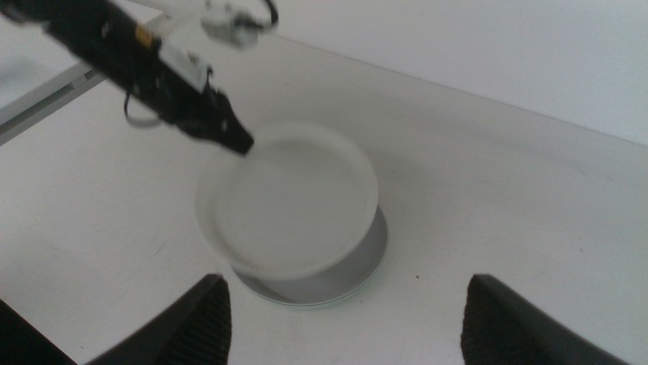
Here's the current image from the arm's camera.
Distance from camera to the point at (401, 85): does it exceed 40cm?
Yes.

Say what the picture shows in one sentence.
A black robotic arm or gripper reaches toward a pale round dish that overlaps a grey round dish on a white surface.

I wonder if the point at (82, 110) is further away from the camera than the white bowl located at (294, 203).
Yes.

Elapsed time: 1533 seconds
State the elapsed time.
1533 seconds

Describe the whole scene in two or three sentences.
A white surface fills most of the view, with a pale round dish overlapping a grey round one near the middle. A blurry black mechanical arm with a cable comes in from the upper left. Two dark gripper fingers show at the bottom edge.

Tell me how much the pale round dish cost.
I can't tell its price from the photo.

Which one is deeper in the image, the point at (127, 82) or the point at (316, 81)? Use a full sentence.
In terms of distance to the camera, between the point at (316, 81) and the point at (127, 82) the larger belongs to the point at (316, 81).

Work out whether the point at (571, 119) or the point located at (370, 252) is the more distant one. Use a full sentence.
Of the point at (571, 119) and the point located at (370, 252), the one with the larger depth is the point at (571, 119).

